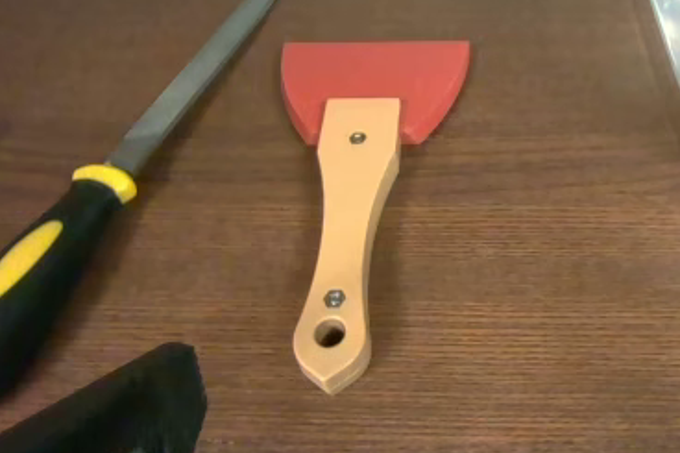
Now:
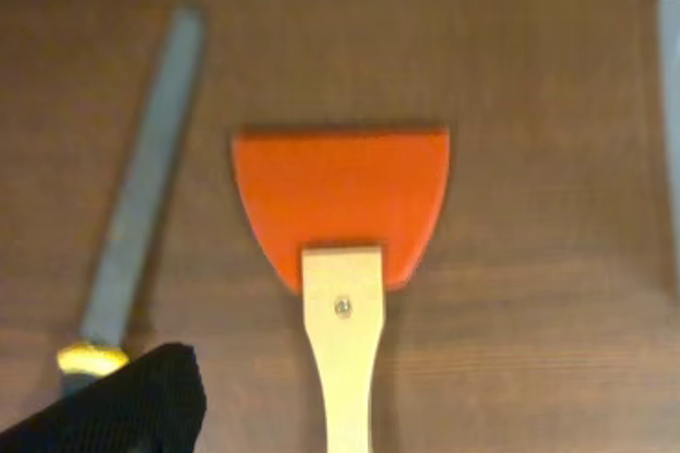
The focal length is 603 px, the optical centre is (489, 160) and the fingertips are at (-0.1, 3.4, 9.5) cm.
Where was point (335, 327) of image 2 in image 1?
[347, 152]
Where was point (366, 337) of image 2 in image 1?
[377, 162]
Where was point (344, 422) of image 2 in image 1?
[340, 233]
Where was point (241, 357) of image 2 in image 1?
[247, 202]
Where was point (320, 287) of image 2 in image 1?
[338, 122]
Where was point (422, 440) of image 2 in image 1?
[425, 285]
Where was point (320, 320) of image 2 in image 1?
[333, 146]
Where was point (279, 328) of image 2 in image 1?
[293, 182]
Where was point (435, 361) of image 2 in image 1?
[445, 211]
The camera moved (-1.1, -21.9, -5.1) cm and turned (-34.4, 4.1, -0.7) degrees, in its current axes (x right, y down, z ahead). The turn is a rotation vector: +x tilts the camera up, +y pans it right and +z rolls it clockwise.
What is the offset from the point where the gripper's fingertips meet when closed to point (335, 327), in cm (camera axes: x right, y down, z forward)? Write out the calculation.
Same point in image 1: (347, 152)
Lens distortion: small
Without the rotation = (347, 152) rotated by (34.4, -4.1, 0.7) degrees = (264, -273)
Shift in y = -273 − 327 = -600 px
Pixels from centre = -273 − 160 = -433 px
Depth = (focal length × move down − pixels from centre × move ahead) / shift = (603 × (-21.9) − (-433) × (-5.1)) / (-600) = (-13205.7 − 2208.3) / (-600) = -15414 / (-600) = 25.7 cm
Right of the camera = (x − centre x) × depth / focal length = (335 − 489) × 25.7 / 603 = -6.6 cm
Down from the camera = (y − centre y) × depth / focal length = (327 − 160) × 25.7 / 603 = 7.1 cm
From the fingertips = (right, down, depth) − fingertips = (-6.6, 7.1, 25.7) − (-0.1, 3.4, 9.5) = (-6.5, 3.7, 16.2) cm
Would the fingertips close on that exact spot? no
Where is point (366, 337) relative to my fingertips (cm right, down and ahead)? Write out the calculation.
Same point in image 1: (377, 162)
Lens distortion: small
Without the rotation = (377, 162) rotated by (34.4, -4.1, 0.7) degrees = (304, -256)
Shift in y = -256 − 337 = -593 px
Pixels from centre = -256 − 160 = -416 px
Depth = (focal length × move down − pixels from centre × move ahead) / shift = (603 × (-21.9) − (-416) × (-5.1)) / (-593) = (-13205.7 − 2121.6) / (-593) = -15327.3 / (-593) = 25.8 cm
Right of the camera = (x − centre x) × depth / focal length = (366 − 489) × 25.8 / 603 = -5.3 cm
Down from the camera = (y − centre y) × depth / focal length = (337 − 160) × 25.8 / 603 = 7.6 cm
From the fingertips = (right, down, depth) − fingertips = (-5.3, 7.6, 25.8) − (-0.1, 3.4, 9.5) = (-5.2, 4.2, 16.3) cm
Would the fingertips close on that exact spot? no
